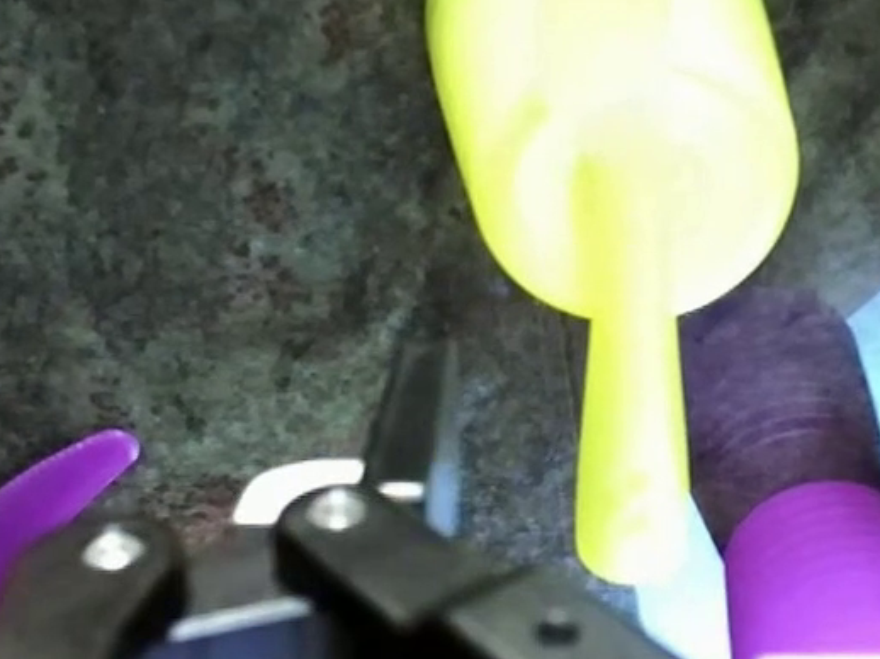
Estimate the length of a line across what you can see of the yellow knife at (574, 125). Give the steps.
Real span ≈ 6.0 cm
Endpoints: (452, 148), (785, 87)
Span in the image = √((785 - 452)² + (148 - 87)²) = 339 px
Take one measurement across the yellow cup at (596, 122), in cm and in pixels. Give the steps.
Real span ≈ 6.0 cm
Endpoints: (453, 149), (785, 87)
Span in the image = √((785 - 453)² + (149 - 87)²) = 338 px
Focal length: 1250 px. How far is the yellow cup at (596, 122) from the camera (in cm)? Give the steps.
Depth = focal length · real span / span in the image = 1250 · 6.0 / 338 = 22.2 cm
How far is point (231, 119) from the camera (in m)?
0.290
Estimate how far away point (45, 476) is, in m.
0.337
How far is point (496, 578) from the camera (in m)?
0.098
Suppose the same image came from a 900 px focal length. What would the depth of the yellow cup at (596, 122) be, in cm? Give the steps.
Depth = focal length · real span / span in the image = 900 · 6.0 / 338 = 16.0 cm
